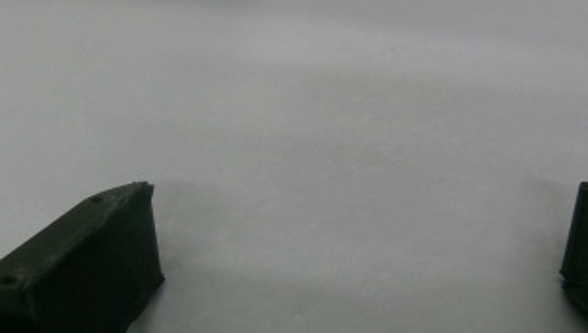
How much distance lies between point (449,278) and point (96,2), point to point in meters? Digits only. 0.143
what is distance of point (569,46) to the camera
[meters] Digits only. 0.124
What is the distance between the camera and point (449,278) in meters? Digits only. 0.095
